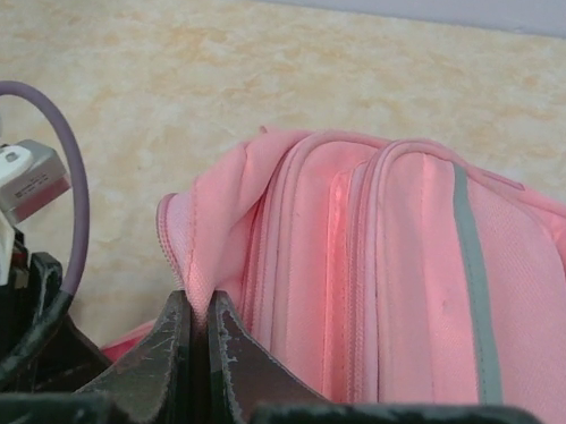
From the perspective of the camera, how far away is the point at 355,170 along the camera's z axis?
209 millimetres

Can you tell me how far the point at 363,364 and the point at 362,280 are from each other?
3.0 centimetres

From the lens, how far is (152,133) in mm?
523

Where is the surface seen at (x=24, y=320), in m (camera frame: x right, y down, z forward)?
(-0.140, 0.059, 0.247)

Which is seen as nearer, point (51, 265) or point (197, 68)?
point (51, 265)

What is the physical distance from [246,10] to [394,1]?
182 millimetres

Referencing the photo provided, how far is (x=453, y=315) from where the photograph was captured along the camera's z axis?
0.198m

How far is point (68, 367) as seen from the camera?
0.907 feet

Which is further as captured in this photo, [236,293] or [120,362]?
[236,293]

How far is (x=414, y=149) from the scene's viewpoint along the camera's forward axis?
0.759 ft

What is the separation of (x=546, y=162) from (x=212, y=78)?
35.6 cm

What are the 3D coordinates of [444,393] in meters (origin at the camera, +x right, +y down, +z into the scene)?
(0.056, 0.064, 0.177)

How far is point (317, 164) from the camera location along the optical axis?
0.199 metres

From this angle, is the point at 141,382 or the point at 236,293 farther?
the point at 236,293

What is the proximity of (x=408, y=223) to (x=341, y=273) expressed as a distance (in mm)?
42

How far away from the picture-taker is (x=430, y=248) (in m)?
0.208

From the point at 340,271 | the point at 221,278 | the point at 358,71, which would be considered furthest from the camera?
the point at 358,71

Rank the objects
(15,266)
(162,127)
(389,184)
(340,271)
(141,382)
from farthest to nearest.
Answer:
1. (162,127)
2. (15,266)
3. (389,184)
4. (340,271)
5. (141,382)

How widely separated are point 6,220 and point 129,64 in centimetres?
40.1

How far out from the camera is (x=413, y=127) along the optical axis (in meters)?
0.532

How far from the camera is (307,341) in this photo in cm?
16.0

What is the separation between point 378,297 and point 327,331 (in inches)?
0.89

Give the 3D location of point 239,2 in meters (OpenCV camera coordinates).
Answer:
(-0.059, -0.277, 0.657)
